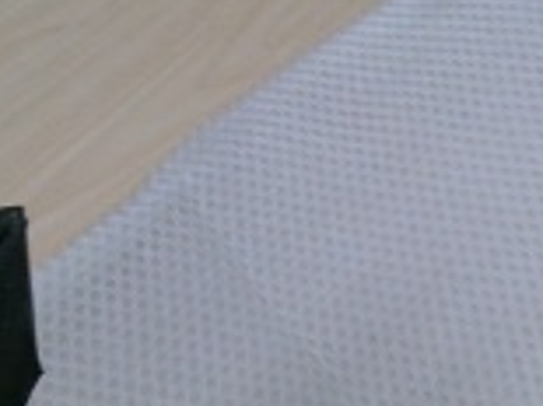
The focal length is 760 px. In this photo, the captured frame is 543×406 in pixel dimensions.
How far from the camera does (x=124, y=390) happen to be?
19.4 cm

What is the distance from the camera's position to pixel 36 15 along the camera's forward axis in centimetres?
25.7

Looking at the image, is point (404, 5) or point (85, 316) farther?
point (404, 5)

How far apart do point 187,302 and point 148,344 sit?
1.5 cm

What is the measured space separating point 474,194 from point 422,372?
5.6 cm

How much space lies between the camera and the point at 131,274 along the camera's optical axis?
209mm

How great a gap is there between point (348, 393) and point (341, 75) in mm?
102

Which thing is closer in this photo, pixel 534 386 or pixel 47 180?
pixel 534 386

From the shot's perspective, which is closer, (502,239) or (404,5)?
(502,239)

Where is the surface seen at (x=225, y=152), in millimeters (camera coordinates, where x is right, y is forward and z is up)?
(-14, 228, 15)

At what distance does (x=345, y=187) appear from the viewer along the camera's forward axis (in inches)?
8.74

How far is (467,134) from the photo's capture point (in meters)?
0.230

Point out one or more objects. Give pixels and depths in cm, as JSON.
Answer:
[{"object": "cloth", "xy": [366, 253], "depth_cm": 21.1}]

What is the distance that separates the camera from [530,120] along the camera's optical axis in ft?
0.762

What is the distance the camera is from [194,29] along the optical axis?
0.253 m

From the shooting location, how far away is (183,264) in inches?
8.30

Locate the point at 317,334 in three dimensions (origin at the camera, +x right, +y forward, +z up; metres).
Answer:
(0.012, 0.200, -0.035)

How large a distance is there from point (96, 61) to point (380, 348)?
12.9 cm
